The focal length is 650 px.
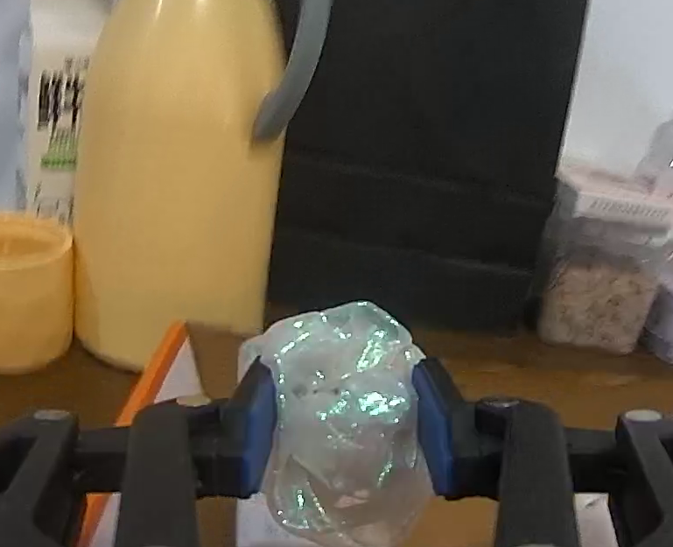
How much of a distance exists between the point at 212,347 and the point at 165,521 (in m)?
0.281

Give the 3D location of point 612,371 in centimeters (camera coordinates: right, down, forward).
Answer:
(23.7, 8.8, 52.7)

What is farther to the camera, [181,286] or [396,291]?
[396,291]

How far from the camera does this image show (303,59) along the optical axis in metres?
0.353

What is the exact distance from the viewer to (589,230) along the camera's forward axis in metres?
0.513

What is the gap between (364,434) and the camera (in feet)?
0.433

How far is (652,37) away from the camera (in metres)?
0.580

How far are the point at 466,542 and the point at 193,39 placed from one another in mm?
316

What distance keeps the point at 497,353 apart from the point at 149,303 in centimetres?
28.7

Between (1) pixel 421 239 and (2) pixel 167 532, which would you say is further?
(1) pixel 421 239

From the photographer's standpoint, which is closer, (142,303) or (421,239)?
(142,303)

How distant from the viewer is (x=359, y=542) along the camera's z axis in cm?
13.9

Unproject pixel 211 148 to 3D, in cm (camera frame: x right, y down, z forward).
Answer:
(-7.4, -7.3, 37.8)

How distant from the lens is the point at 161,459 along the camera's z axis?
85 millimetres

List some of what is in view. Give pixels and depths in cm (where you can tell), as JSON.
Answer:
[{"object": "crumpled clear iridescent plastic wrap", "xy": [342, 417]}, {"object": "black paper bag", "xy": [425, 136], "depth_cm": 51.7}, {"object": "yellow mug", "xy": [5, 294], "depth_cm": 36.6}]

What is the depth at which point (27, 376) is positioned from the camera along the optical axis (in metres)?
0.385

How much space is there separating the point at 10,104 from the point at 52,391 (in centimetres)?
39.1

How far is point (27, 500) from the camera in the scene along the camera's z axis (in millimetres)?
72
